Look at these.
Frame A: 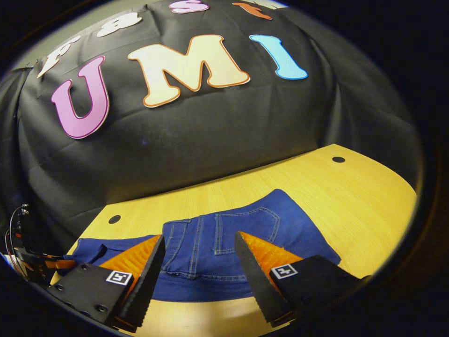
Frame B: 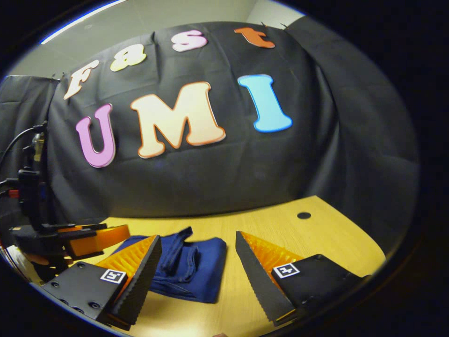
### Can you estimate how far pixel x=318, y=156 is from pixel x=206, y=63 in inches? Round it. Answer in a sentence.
Taking depth into account, pixel x=206, y=63 and pixel x=318, y=156 are 28in apart.

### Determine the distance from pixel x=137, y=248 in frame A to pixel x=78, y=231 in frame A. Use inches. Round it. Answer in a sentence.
distance from pixel x=137, y=248 in frame A to pixel x=78, y=231 in frame A is roughly 32in

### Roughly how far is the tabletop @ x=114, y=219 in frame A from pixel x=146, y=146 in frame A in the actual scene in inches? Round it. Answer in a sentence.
Going straight from the tabletop @ x=114, y=219 in frame A to pixel x=146, y=146 in frame A covers 14in.

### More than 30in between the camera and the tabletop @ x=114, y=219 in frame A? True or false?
False.

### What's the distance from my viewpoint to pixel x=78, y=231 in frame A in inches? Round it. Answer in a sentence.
Pixel x=78, y=231 in frame A appears at a camera distance of 17in.

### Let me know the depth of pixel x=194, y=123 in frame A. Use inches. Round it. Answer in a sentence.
From where the picture was taken, pixel x=194, y=123 in frame A is about 18in away.

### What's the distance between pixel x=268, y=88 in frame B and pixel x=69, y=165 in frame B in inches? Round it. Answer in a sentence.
The distance of pixel x=268, y=88 in frame B from pixel x=69, y=165 in frame B is about 46in.

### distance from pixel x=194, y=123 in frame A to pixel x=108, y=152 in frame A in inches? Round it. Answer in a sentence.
The vector from pixel x=194, y=123 in frame A to pixel x=108, y=152 in frame A has a length of 13in.

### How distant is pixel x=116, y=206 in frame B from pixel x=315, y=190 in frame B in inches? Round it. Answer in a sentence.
The segment joining pixel x=315, y=190 in frame B and pixel x=116, y=206 in frame B has a length of 41in.

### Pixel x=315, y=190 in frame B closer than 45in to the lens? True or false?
True.

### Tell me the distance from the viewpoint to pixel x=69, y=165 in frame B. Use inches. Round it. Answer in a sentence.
Looking through the camera, pixel x=69, y=165 in frame B is about 20in away.

